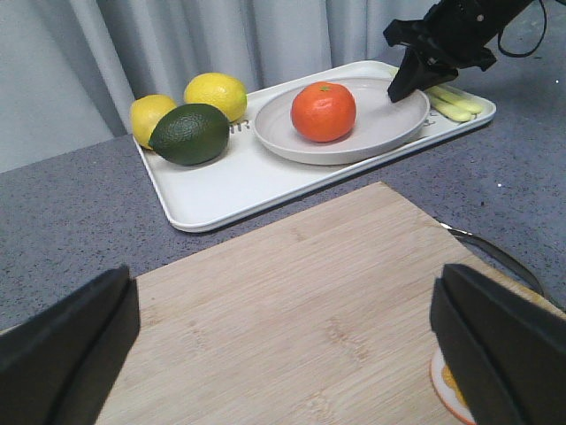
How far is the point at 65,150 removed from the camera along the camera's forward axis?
56.7 cm

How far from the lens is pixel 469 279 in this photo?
0.087 metres

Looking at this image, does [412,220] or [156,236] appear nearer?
[412,220]

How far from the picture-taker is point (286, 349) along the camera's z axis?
25.6 centimetres

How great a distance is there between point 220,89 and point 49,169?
23.0 cm

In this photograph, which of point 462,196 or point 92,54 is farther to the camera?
point 92,54

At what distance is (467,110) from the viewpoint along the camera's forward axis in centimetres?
49.2

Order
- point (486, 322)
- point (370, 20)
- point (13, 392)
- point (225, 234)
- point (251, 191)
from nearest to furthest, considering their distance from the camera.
point (13, 392), point (486, 322), point (225, 234), point (251, 191), point (370, 20)

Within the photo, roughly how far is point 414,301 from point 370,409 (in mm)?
77

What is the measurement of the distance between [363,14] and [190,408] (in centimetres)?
62.5

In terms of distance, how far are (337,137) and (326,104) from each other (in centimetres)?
4.2

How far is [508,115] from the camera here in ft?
1.609

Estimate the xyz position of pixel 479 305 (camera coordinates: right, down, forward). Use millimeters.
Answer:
(37, 21, 83)

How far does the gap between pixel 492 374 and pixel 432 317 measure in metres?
0.027

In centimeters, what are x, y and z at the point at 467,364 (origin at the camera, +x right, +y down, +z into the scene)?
(3.7, 3.4, 8.8)

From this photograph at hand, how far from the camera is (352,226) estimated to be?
34.2 centimetres

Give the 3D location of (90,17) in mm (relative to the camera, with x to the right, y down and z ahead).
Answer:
(-229, -208, 519)

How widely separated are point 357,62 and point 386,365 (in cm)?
51.9

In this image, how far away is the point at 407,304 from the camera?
0.272 metres

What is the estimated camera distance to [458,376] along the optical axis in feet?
0.302

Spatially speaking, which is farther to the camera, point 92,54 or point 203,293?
point 92,54

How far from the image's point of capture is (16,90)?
511mm

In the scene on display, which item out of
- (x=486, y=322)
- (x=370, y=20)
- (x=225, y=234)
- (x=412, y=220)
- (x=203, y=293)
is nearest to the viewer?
(x=486, y=322)
